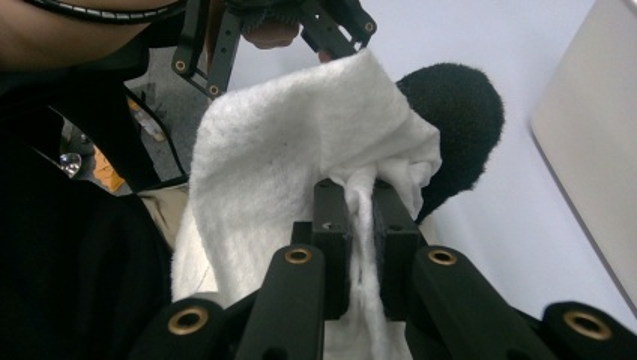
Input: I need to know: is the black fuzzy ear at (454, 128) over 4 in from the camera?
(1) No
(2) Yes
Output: 2
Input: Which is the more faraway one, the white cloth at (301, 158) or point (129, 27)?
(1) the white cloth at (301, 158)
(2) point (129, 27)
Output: 2
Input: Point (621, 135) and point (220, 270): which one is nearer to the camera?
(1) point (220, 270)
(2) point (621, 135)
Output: 1
